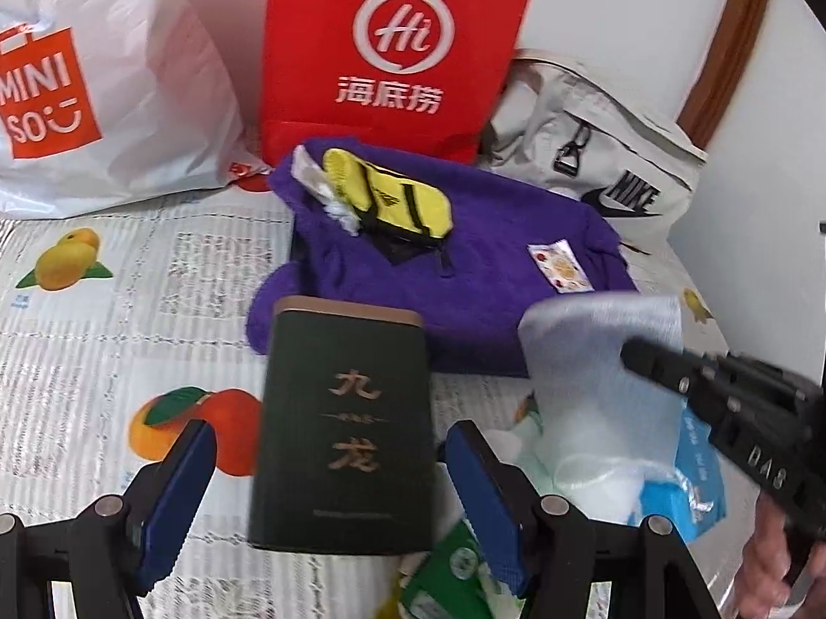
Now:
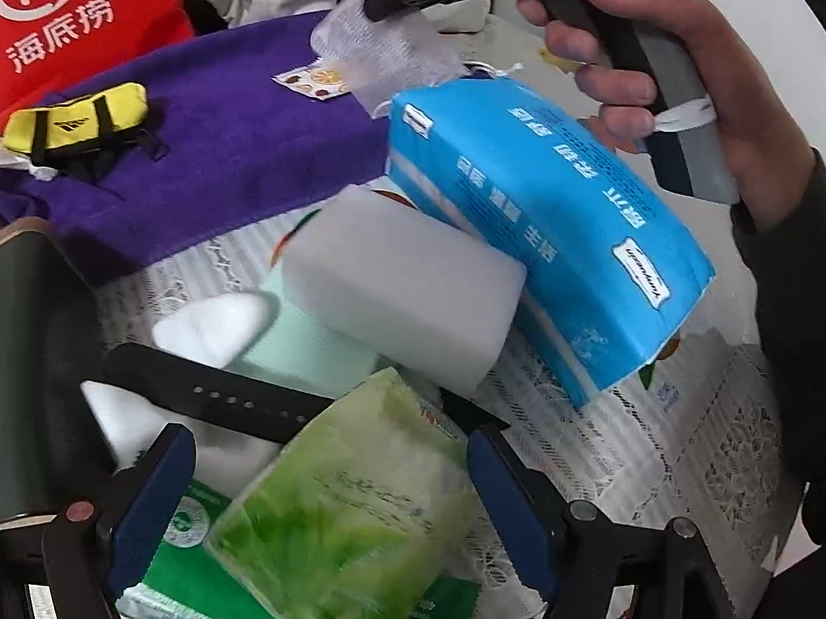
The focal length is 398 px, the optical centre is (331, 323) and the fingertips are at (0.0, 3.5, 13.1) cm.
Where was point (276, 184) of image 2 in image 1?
[522, 355]
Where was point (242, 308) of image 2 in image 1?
[516, 446]
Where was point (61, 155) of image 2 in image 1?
[383, 229]
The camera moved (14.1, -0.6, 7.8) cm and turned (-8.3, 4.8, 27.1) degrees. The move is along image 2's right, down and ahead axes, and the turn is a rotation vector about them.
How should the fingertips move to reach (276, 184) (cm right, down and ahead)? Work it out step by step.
Match in image 1: (522, 355)
Lens distortion: too large to triangulate
Estimated depth ≈ 18.3 cm
Right of the camera ≈ -2.6 cm
Down from the camera ≈ -6.7 cm
Offset = (right, down, depth) − fingertips = (-2.6, -6.7, 18.3) − (0.0, 3.5, 13.1) = (-2.6, -10.2, 5.2) cm
Between the fingers? no
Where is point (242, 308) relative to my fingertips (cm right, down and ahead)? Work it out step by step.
Match in image 1: (516, 446)
Lens distortion: too large to triangulate
Estimated depth ≈ 15.0 cm
Right of the camera = (x − centre x) × depth / focal length = (242 − 331) × 15.0 / 398 = -3.4 cm
Down from the camera = (y − centre y) × depth / focal length = (308 − 323) × 15.0 / 398 = -0.6 cm
Offset = (right, down, depth) − fingertips = (-3.4, -0.6, 15.0) − (0.0, 3.5, 13.1) = (-3.4, -4.1, 1.9) cm
Between the fingers? no
